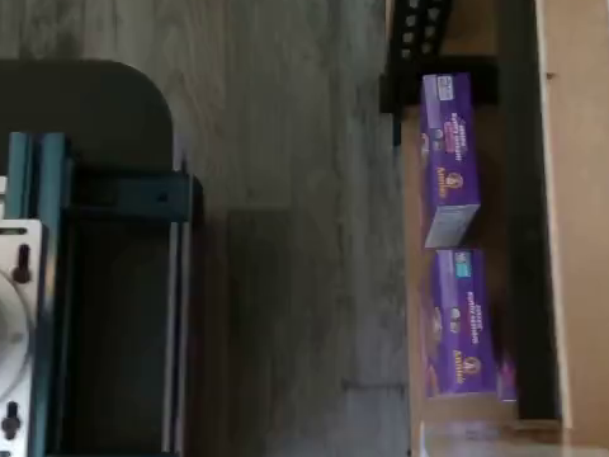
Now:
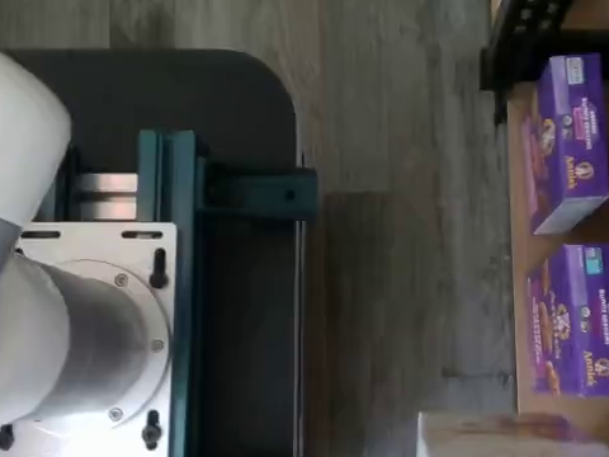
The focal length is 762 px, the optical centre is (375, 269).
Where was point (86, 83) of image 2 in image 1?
out of view
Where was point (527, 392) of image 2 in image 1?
[419, 401]
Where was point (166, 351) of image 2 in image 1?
[26, 343]
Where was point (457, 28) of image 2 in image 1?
[358, 55]
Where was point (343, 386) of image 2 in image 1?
[242, 399]
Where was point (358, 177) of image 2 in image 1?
[261, 194]
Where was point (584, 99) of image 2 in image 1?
[453, 114]
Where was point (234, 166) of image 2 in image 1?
[106, 168]
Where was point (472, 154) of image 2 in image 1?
[372, 173]
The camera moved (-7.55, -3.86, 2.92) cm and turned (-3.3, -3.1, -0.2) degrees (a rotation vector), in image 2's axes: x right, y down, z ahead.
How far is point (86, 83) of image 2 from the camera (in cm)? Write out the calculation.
Match in image 1: out of view, so can't triangulate
Depth ≈ 67.0 cm
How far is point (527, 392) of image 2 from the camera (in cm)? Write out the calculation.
Match in image 1: (419, 401)
Lens distortion: small
Corrected for the turn = (419, 401) rotated by (3.3, 3.1, 0.2) degrees = (460, 357)
Parallax in x = 460 − 527 = -67 px
Pixels from centre = 460 − 375 = 85 px
Depth = (focal length × move right − pixels from centre × move ahead) ÷ parallax = (762 × (-7.55) − 85 × 2.92) ÷ (-67) = (-5753.1 − 248.2) ÷ (-67) = -6001.3 ÷ (-67) = 89.6 cm
